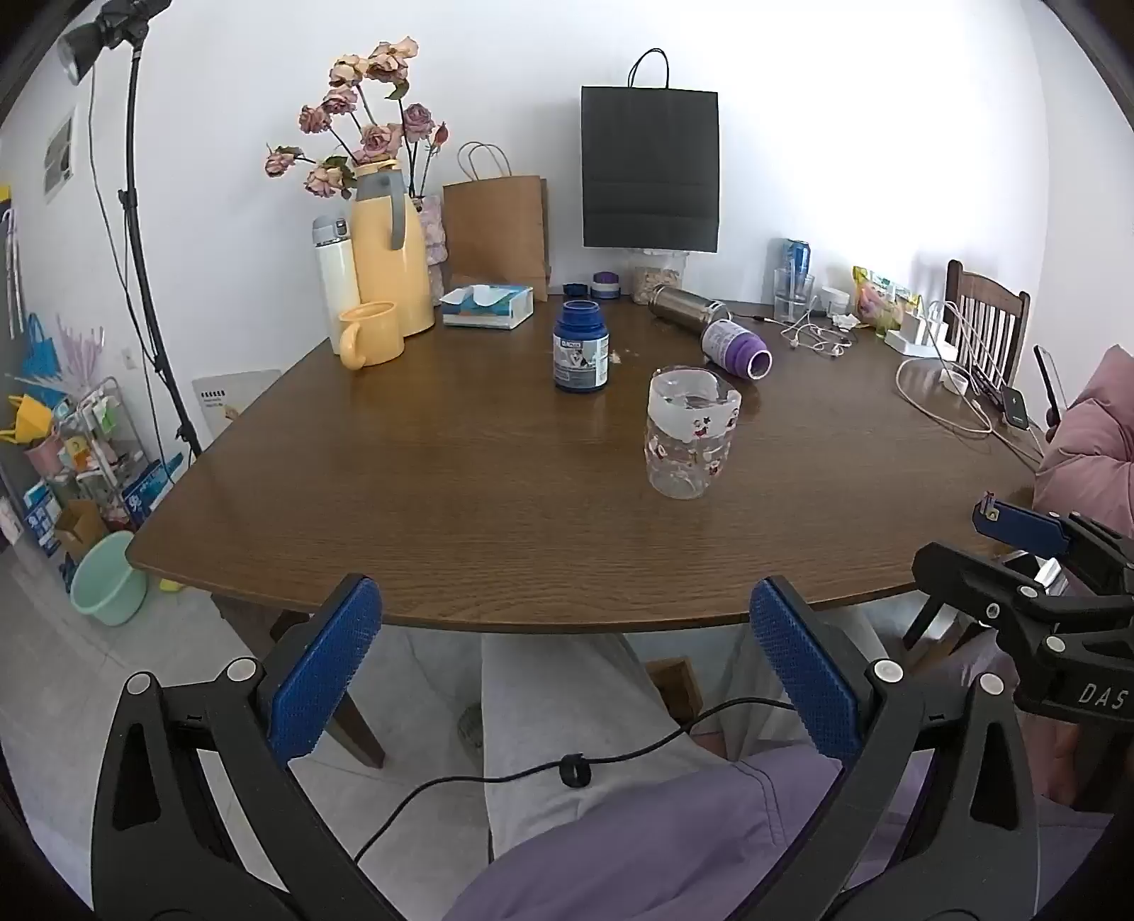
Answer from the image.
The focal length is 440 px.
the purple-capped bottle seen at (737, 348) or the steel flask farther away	The steel flask.
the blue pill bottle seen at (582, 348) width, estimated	0.061 meters.
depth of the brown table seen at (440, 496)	0.353 meters.
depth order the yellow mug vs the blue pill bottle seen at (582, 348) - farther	The yellow mug.
